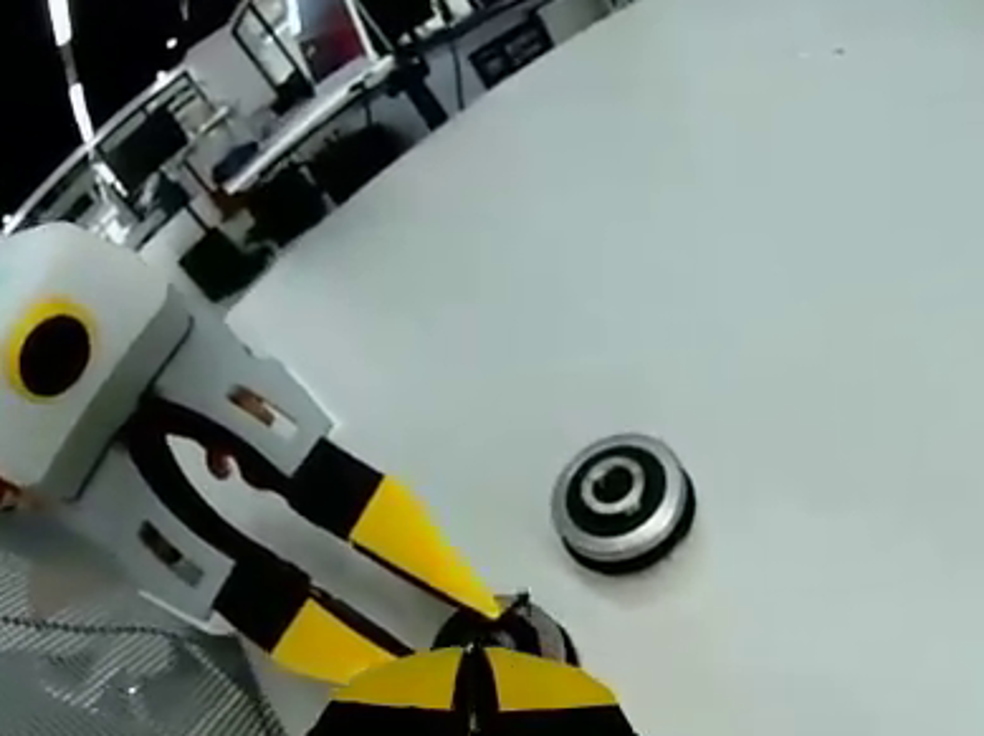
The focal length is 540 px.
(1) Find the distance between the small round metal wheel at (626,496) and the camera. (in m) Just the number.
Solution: 0.150
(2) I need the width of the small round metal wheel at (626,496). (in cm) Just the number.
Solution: 4.1
